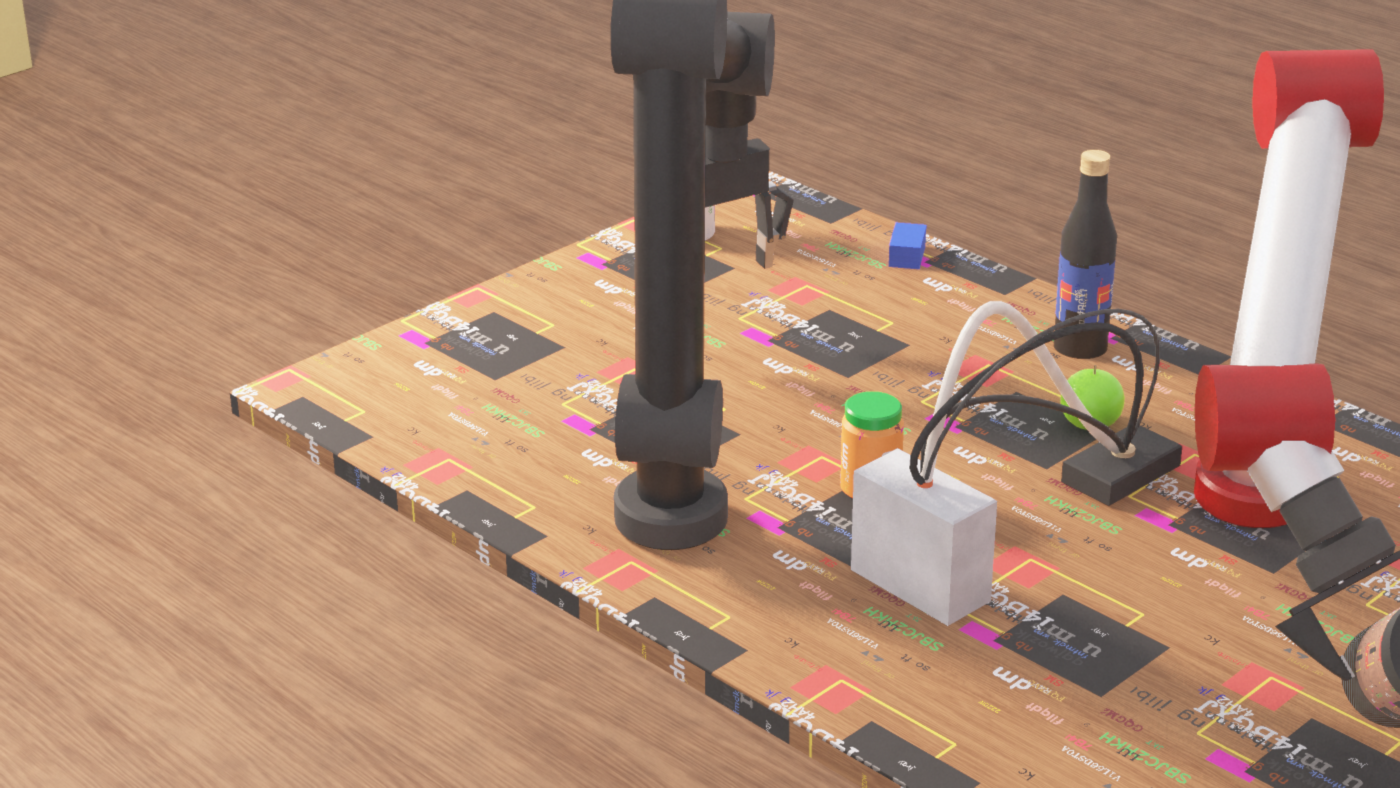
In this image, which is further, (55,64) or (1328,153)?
(55,64)

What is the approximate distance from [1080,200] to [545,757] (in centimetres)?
121.6

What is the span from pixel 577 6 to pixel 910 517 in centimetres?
383.4

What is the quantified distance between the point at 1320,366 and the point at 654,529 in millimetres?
678

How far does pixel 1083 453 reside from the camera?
2.471 metres

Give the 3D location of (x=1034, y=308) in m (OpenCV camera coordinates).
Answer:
(0.382, -0.098, 2.801)

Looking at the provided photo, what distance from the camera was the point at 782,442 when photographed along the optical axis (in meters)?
2.547

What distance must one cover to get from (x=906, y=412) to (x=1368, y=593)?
20.98 inches

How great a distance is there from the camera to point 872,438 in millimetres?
2400

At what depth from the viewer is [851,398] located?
7.959 ft

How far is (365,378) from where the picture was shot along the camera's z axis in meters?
2.670

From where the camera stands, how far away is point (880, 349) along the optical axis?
2.719 m

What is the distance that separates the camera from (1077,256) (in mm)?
2639

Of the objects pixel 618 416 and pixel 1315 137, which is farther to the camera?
pixel 618 416

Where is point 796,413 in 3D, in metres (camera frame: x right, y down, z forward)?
(0.102, 0.021, 2.598)

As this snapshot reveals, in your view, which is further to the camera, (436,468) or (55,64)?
(55,64)

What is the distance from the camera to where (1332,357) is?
4367mm
